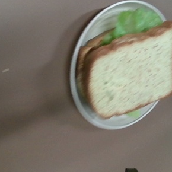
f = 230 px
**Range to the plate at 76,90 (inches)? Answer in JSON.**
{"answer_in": 13.3}

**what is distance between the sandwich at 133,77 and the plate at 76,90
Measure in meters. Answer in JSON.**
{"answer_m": 0.086}

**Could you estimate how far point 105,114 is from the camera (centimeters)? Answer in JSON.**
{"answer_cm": 34.5}

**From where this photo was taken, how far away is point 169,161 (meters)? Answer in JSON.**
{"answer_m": 0.543}

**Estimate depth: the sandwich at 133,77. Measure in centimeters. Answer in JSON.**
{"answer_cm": 34.6}

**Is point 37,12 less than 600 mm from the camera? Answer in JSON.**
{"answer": true}

